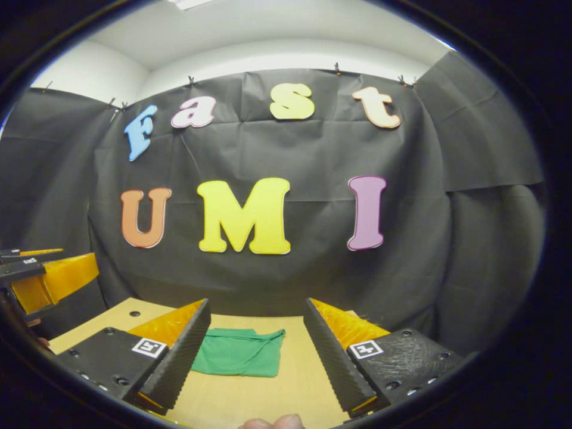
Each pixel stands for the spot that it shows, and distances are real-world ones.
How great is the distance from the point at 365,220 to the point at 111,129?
1.45m

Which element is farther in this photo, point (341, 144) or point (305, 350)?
point (341, 144)

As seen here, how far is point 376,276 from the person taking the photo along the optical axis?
27.70 inches

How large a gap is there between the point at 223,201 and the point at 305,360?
2.313ft

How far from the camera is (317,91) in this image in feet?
2.44

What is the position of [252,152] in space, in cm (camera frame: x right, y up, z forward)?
(-12.7, 27.8, 71.1)

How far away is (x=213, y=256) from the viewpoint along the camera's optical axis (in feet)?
2.19

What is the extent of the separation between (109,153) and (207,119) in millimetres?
612

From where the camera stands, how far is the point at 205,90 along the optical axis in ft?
2.40

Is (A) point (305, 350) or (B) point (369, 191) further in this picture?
(B) point (369, 191)

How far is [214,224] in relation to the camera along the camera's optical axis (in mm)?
674

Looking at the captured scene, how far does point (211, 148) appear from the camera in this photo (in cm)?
69.9

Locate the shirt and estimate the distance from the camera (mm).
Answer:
(236, 353), 435 mm

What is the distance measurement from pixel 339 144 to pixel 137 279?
3.673 ft

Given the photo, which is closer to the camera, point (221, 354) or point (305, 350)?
point (221, 354)

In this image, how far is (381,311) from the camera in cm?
67.4

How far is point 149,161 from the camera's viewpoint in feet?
2.23

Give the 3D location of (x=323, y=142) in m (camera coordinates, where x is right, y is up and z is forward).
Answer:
(0.160, 0.334, 0.721)
